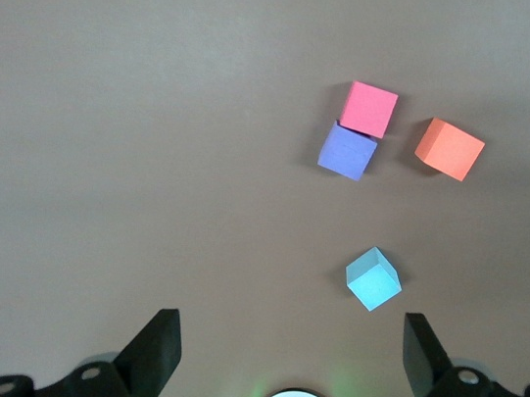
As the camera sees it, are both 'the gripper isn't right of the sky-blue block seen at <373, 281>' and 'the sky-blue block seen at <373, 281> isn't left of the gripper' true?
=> yes
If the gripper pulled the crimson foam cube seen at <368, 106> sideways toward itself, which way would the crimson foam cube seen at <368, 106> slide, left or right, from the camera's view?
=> left
